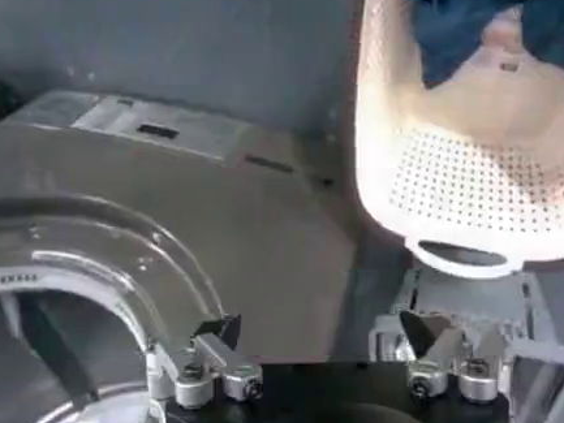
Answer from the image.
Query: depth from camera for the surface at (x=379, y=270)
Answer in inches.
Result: 28.6 inches
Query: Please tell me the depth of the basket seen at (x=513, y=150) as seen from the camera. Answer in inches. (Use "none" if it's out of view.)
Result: 21.6 inches
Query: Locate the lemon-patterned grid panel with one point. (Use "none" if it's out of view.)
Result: none
